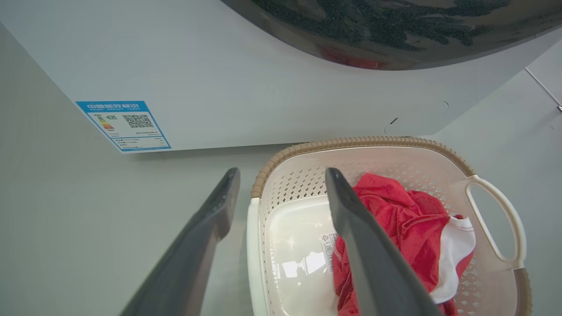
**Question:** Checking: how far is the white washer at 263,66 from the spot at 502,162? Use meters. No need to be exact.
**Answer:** Around 0.72 meters, point to point.

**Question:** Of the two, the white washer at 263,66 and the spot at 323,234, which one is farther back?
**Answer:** The spot at 323,234, it's more distant.

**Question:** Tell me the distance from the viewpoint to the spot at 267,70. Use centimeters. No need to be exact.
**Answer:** Close to 23 centimeters.

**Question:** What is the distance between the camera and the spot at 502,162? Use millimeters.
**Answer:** Maybe 566 millimeters.

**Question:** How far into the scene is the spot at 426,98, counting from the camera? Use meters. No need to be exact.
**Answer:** Depth: 0.35 meters.

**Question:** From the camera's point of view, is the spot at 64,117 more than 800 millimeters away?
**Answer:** no

